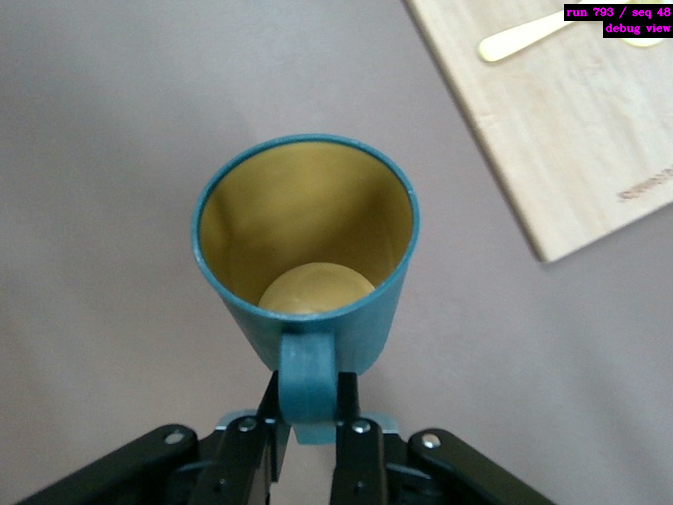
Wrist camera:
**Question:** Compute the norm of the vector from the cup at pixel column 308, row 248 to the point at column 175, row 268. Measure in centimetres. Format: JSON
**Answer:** {"result_cm": 22.0}

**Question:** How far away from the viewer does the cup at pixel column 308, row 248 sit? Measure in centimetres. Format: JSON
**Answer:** {"result_cm": 21.1}

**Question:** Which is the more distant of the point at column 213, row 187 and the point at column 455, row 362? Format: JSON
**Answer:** {"result": "point at column 455, row 362"}

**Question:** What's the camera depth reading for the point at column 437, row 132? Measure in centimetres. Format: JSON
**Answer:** {"result_cm": 38.7}

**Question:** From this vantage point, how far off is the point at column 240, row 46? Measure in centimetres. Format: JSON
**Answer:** {"result_cm": 39.1}

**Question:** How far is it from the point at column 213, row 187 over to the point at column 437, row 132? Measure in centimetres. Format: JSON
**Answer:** {"result_cm": 29.2}

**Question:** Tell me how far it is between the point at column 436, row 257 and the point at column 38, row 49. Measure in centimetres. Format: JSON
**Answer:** {"result_cm": 43.1}

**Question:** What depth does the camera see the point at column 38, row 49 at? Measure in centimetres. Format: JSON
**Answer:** {"result_cm": 39.0}

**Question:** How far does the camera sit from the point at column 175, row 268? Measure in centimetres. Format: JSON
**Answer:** {"result_cm": 38.2}

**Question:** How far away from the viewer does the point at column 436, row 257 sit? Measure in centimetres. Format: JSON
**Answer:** {"result_cm": 38.2}

